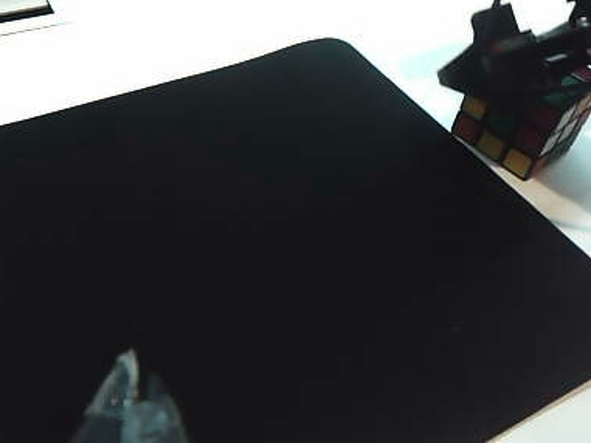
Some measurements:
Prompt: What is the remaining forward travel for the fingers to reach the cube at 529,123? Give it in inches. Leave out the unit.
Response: 12

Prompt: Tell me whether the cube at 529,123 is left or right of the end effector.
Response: right

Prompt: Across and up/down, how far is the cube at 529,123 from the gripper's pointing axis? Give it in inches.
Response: right by 8 / down by 5

